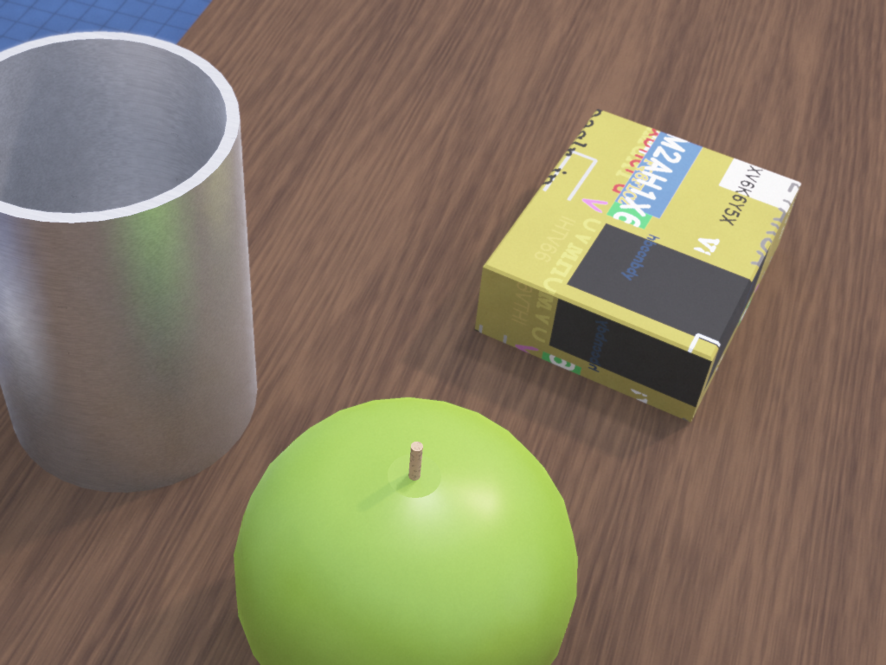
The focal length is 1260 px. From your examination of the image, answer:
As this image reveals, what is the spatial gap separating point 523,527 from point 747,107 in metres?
0.27

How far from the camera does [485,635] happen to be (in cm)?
25.8

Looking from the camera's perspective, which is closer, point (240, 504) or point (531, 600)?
point (531, 600)

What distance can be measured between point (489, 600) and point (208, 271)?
10.5 centimetres

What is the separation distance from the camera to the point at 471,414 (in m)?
0.29

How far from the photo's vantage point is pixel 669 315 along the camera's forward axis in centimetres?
36.1

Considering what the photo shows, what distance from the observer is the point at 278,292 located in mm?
397

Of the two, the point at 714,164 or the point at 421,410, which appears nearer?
the point at 421,410

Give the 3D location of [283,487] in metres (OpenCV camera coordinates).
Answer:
(-0.034, 0.033, 0.273)

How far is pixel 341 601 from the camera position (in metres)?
0.26

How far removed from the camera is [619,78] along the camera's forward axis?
485mm

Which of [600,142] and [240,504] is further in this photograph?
[600,142]

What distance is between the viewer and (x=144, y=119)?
332mm

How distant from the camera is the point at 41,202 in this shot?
34.1 cm

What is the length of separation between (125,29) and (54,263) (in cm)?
158.7

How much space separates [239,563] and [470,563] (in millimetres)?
55

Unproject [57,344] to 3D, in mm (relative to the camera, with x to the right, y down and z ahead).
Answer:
(-91, 3, 299)
